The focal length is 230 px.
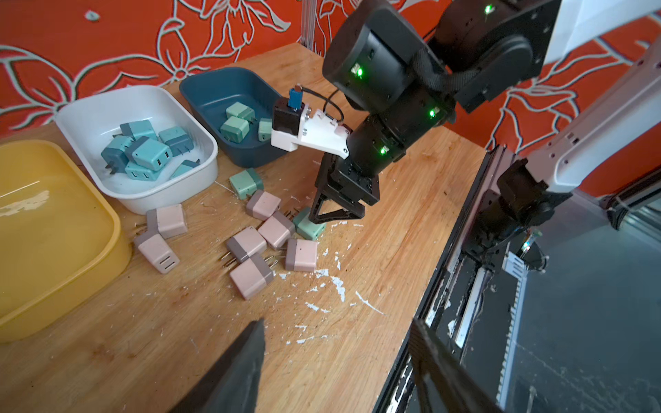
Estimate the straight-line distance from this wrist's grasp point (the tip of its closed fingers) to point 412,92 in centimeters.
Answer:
18.8

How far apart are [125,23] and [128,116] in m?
0.182

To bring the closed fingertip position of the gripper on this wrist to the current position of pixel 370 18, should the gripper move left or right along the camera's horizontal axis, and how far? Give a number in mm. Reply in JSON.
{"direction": "right", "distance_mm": 26}

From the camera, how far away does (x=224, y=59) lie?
65.8 cm

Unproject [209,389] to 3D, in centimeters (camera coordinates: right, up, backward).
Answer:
(-3.3, -4.7, -6.1)

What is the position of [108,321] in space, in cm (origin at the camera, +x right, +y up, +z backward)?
(-27.3, -13.8, -27.9)

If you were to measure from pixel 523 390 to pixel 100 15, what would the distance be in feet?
2.971

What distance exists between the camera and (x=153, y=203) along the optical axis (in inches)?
13.22

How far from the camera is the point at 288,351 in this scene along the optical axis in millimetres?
295

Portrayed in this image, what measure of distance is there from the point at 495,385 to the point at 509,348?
60mm

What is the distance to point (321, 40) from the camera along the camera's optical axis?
835 millimetres

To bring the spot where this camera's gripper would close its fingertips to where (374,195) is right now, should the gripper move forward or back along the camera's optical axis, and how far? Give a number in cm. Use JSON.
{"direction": "forward", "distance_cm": 16.6}

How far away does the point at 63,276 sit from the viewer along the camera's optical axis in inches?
11.57

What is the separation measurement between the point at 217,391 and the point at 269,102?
553mm

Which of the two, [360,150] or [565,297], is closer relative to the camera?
[360,150]

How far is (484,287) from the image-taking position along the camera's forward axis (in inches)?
15.62

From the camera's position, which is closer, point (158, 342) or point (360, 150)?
point (360, 150)

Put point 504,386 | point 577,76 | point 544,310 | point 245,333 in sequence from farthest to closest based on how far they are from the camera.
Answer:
point 577,76, point 544,310, point 504,386, point 245,333

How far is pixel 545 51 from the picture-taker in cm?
17.8

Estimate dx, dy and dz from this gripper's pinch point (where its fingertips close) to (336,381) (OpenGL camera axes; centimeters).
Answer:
(0.3, -16.0, -19.1)

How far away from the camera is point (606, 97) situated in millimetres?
303

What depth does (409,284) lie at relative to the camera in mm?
375

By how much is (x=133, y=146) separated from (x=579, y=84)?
88.8 centimetres

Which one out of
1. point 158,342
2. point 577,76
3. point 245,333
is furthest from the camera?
point 577,76

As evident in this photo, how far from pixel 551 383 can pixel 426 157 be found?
427mm

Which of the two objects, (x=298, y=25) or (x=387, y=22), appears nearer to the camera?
(x=387, y=22)

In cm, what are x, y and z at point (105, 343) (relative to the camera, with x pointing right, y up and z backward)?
(-26.5, -15.6, -26.7)
